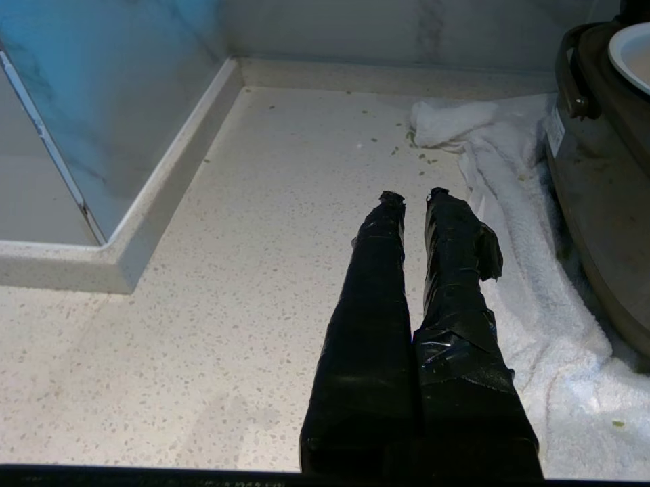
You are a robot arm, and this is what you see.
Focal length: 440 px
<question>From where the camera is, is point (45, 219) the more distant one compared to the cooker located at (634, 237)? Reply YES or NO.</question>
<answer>YES</answer>
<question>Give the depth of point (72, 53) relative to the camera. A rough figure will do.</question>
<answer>32cm</answer>
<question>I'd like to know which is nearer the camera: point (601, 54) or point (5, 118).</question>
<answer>point (5, 118)</answer>
